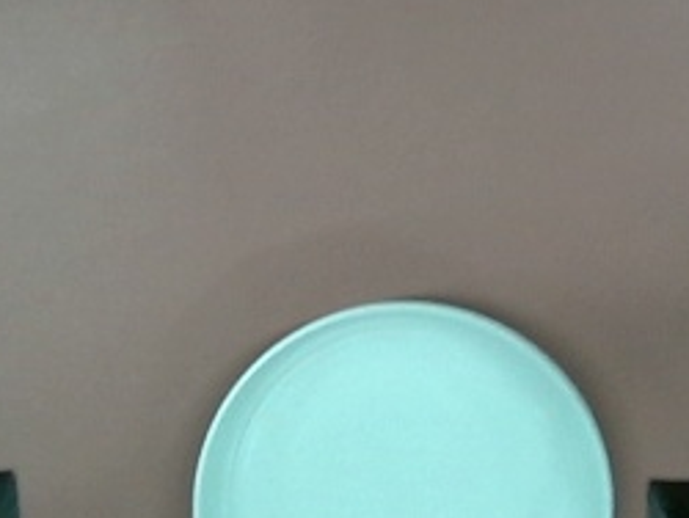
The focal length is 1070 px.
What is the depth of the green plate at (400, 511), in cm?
50.9
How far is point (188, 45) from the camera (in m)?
0.525
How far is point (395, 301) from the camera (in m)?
0.527
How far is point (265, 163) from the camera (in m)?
0.526
